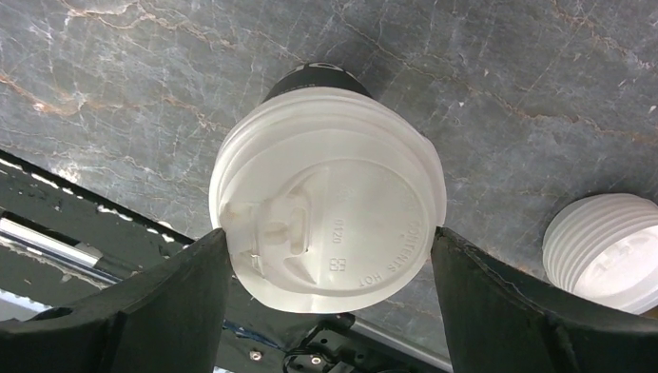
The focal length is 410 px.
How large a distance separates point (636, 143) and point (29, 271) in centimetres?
46.1

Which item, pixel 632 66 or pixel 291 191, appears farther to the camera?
pixel 632 66

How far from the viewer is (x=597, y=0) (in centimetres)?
24.0

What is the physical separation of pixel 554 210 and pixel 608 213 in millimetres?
39

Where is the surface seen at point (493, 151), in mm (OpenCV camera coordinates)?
(116, -24, 286)

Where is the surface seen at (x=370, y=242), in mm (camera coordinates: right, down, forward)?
(15, 20, 145)

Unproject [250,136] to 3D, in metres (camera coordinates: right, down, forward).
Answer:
(-0.025, -0.016, 0.131)

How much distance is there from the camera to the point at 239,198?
13.3 centimetres

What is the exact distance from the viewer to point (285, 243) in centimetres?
14.2

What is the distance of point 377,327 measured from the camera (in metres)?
0.368

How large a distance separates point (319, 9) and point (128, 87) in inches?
4.98

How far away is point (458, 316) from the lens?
11.5 cm

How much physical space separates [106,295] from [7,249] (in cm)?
29.2

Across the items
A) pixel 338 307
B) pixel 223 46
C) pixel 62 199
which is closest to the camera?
pixel 338 307

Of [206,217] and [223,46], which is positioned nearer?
[223,46]

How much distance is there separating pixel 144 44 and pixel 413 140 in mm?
188

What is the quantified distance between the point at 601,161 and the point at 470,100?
115 millimetres

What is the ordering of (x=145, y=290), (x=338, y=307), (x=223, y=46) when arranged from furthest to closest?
(x=223, y=46), (x=338, y=307), (x=145, y=290)

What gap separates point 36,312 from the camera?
1.115 feet

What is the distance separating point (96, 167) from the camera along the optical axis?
282mm

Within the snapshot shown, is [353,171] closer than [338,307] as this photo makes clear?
Yes

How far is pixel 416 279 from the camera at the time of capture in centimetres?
34.2

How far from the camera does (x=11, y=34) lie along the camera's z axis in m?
0.239
